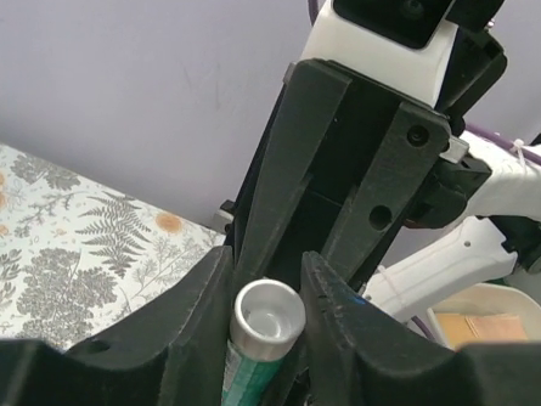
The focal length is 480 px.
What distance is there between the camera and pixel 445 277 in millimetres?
485

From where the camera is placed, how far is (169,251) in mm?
669

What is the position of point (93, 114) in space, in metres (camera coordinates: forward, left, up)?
(0.673, 0.252, 0.125)

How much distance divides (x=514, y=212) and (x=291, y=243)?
0.31m

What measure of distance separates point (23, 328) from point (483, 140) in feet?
1.54

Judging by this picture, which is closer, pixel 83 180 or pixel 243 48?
pixel 243 48

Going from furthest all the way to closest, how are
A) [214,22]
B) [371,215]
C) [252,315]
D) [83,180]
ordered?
1. [83,180]
2. [214,22]
3. [371,215]
4. [252,315]

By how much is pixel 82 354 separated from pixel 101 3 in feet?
2.01

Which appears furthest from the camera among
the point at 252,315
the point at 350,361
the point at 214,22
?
the point at 214,22

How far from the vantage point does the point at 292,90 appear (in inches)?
7.07

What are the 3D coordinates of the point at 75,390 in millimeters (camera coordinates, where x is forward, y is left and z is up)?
(39, 16, -15)

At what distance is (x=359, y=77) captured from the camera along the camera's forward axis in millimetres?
183

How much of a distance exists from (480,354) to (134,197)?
2.470 feet

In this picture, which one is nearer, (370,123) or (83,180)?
(370,123)

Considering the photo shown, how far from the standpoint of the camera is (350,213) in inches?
6.82

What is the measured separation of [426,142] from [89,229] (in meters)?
0.54

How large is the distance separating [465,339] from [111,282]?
0.61 metres

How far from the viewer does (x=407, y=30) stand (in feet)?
0.60

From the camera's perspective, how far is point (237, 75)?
0.64m

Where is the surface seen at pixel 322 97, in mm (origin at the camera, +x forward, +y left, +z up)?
(178, -19, 39)

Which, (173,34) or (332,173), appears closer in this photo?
(332,173)

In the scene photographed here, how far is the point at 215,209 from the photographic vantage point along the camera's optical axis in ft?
2.50

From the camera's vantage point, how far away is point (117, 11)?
59.3cm
